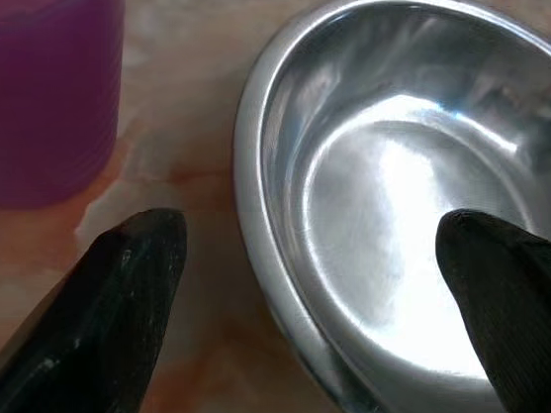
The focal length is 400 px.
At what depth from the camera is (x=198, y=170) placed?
0.532 feet

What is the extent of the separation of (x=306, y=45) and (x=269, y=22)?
2.83 inches

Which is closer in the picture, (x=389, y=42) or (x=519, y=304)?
(x=519, y=304)

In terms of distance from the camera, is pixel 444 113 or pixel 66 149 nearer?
pixel 66 149

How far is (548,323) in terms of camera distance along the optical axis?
0.209 feet

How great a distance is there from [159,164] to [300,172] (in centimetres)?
5.6

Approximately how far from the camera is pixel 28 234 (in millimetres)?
135

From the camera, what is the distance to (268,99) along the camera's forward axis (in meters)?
0.133

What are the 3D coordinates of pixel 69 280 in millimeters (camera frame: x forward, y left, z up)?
(67, 34, -12)

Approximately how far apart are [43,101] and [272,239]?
66mm

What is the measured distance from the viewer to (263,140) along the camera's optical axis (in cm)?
13.2

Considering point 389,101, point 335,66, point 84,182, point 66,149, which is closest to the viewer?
point 66,149

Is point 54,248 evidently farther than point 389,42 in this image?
No

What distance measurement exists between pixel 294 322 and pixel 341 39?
115 millimetres

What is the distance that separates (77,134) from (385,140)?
128 millimetres

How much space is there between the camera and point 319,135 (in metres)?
0.174

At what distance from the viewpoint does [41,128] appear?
0.344 feet

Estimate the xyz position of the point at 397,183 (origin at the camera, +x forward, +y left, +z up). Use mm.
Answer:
(178, -54, 10)

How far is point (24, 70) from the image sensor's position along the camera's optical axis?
0.086m

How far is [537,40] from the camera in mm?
179

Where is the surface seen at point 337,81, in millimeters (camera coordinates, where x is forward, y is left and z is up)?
(171, -27, 54)

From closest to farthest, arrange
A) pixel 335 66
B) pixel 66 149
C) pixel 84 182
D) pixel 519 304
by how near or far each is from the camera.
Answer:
pixel 519 304, pixel 66 149, pixel 84 182, pixel 335 66

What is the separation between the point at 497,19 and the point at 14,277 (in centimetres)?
21.7
